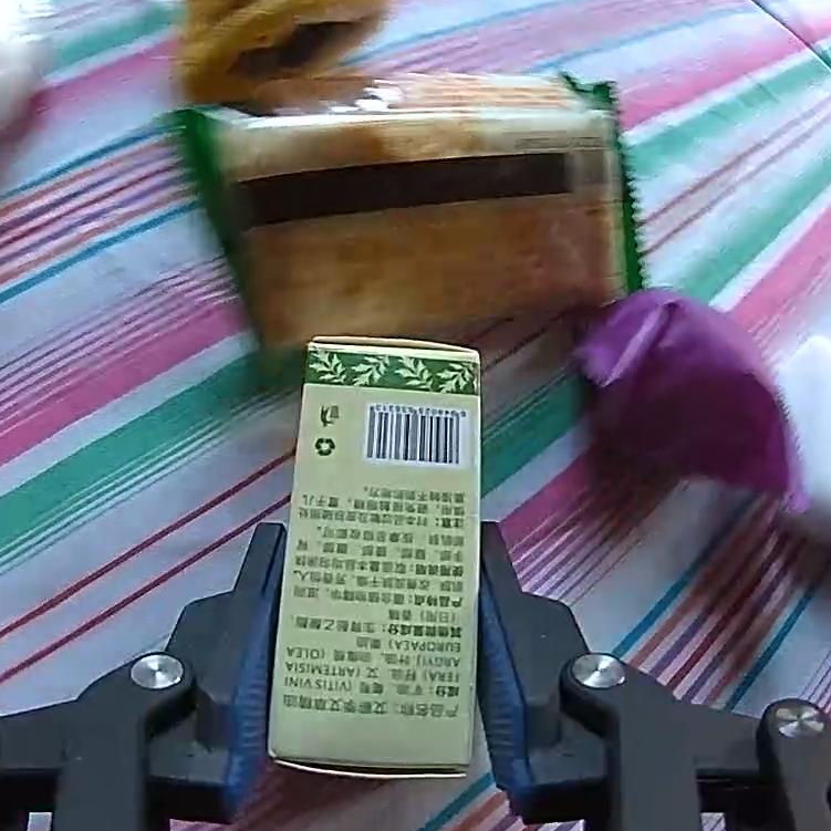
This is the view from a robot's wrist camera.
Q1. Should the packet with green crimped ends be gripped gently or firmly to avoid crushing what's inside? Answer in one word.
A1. Gently

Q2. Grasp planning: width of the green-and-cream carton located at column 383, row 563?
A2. about 2.9 centimetres

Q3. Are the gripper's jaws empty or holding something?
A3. Holding a box

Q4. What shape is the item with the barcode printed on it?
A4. It is a long rectangular box.

